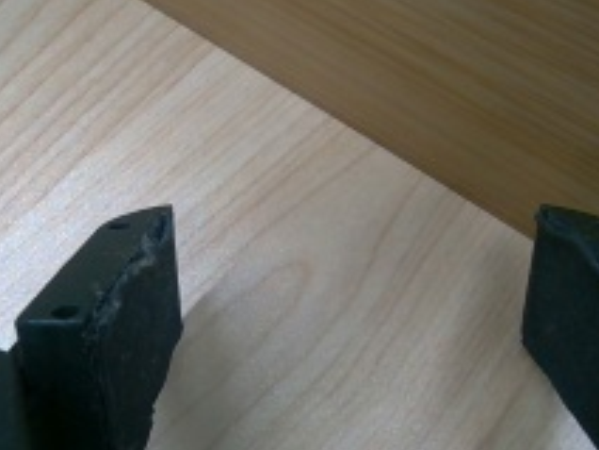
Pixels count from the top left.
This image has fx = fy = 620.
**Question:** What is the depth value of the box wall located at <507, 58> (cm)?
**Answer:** 8.9 cm

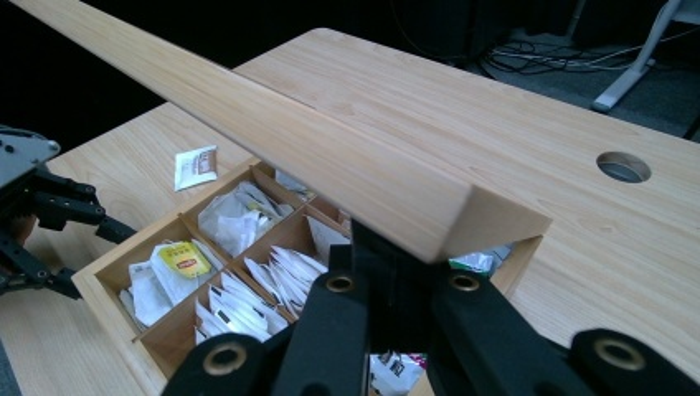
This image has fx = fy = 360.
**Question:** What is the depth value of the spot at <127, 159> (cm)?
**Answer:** 45.1 cm

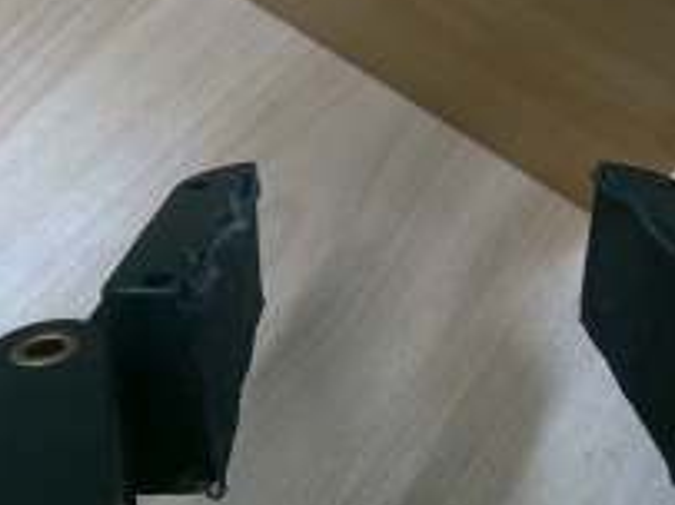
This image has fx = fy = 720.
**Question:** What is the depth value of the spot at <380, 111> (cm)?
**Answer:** 13.2 cm

